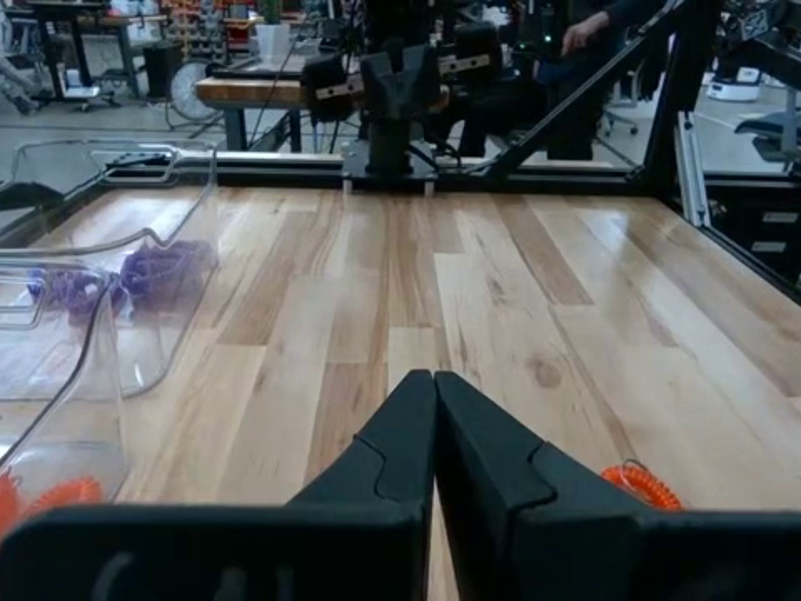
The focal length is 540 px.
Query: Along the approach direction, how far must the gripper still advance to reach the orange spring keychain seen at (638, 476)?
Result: Approx. 12.2 cm.
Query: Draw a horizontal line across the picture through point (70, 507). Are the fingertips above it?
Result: Yes.
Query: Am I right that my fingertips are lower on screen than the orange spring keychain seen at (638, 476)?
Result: No.
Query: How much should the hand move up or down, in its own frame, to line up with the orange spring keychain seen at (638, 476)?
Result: Down by 11.2 cm.
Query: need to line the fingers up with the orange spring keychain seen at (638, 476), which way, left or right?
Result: Right.
